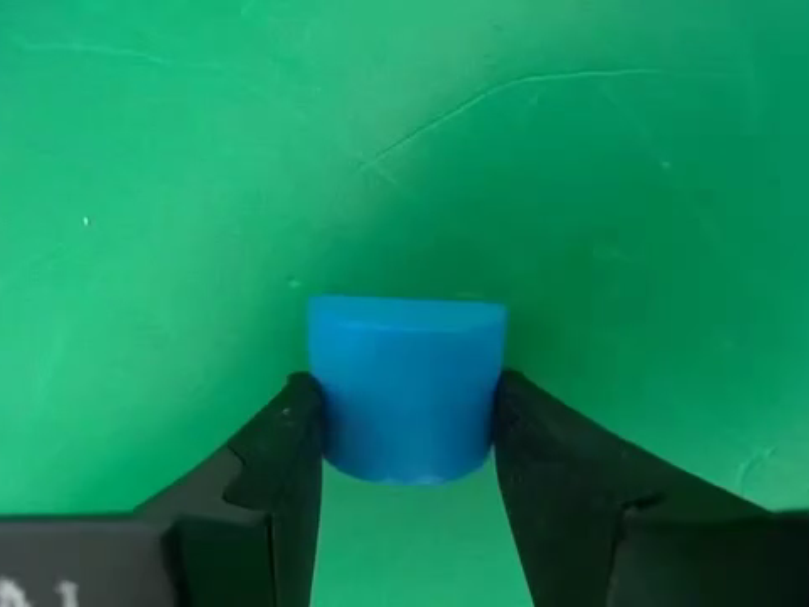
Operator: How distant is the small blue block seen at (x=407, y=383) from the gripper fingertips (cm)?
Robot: 2.0 centimetres.
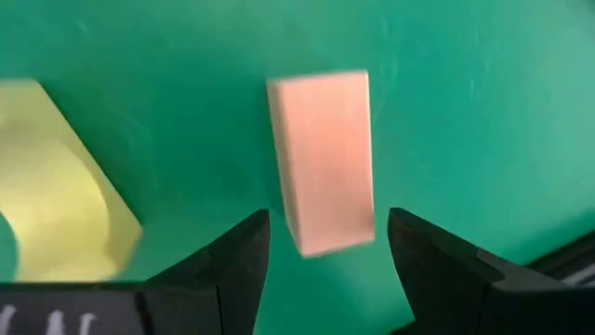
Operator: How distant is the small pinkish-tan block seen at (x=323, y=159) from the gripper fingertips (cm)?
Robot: 3.3 centimetres.
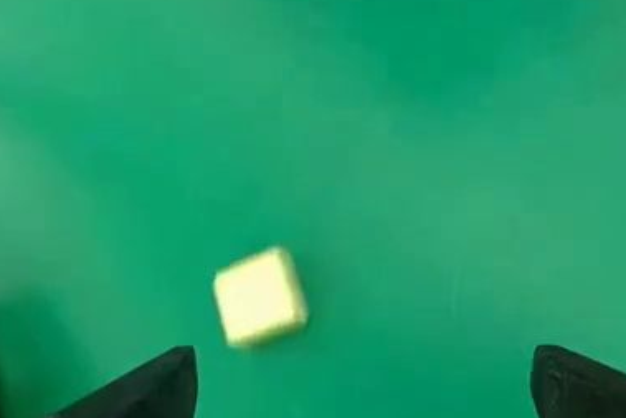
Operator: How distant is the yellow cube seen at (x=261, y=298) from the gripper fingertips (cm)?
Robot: 10.9 centimetres.
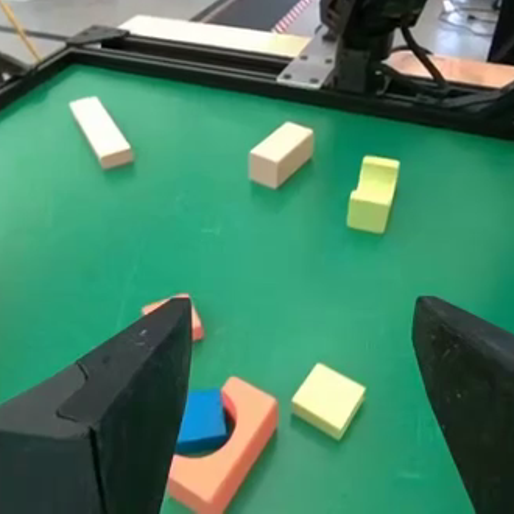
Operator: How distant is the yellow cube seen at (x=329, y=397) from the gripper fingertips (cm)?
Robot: 18.1 centimetres.
